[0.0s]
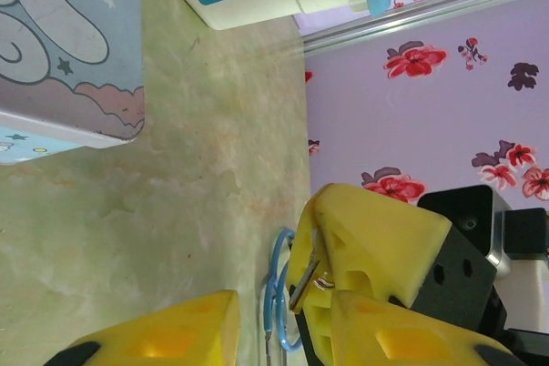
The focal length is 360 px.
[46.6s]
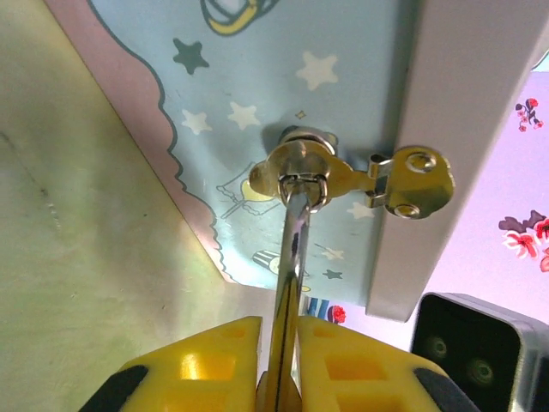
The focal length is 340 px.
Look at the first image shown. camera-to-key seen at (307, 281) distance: 0.114 m
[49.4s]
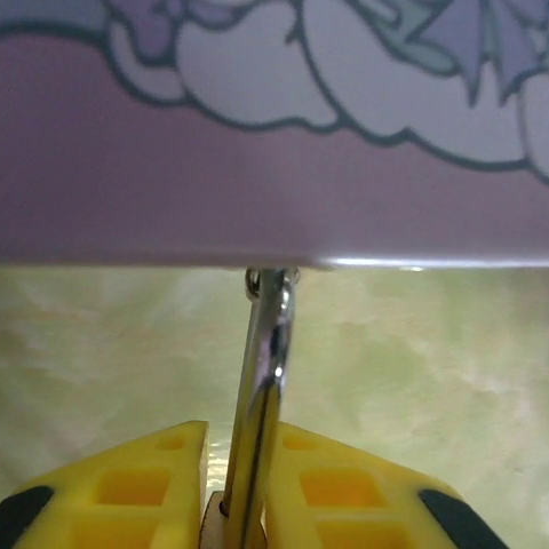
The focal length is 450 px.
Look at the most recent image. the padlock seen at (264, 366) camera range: 0.064 m
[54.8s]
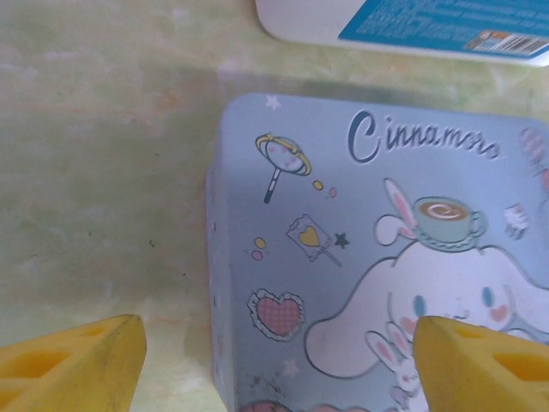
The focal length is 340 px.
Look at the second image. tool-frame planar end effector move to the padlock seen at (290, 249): 0.002 m right, 0.032 m up
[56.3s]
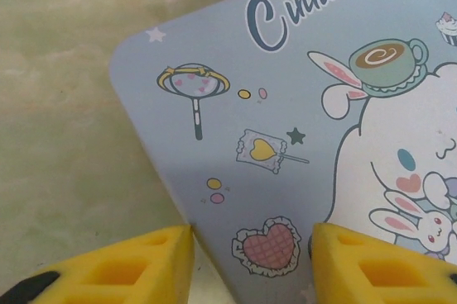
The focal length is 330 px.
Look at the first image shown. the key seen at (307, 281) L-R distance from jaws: 0.007 m right
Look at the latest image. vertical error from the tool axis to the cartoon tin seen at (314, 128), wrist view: 0.017 m up
